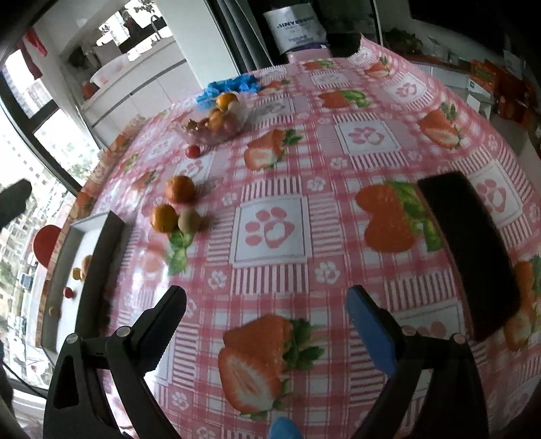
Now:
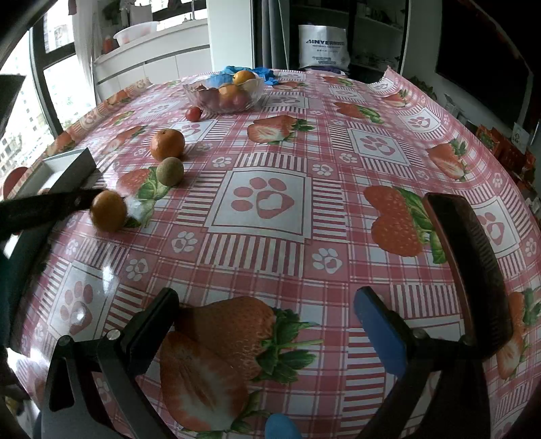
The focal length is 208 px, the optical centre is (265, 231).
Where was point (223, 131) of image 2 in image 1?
[223, 163]
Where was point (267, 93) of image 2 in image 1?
[254, 104]
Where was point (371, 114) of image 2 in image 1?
[356, 97]
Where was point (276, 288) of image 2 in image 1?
[290, 304]
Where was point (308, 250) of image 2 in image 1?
[311, 268]
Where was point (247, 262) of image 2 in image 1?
[266, 287]
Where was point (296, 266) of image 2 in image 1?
[303, 283]
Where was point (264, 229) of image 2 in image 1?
[274, 257]
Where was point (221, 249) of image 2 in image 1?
[245, 280]
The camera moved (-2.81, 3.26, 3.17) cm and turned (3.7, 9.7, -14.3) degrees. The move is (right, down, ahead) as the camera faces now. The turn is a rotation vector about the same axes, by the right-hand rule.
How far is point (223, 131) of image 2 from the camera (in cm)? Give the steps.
Match in image 1: (223, 163)
Lens distortion: too large to triangulate
Depth by eye ≈ 23.5 cm
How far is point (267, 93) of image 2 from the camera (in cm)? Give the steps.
Match in image 1: (254, 104)
Lens distortion: too large to triangulate
Depth by eye ≈ 33.6 cm
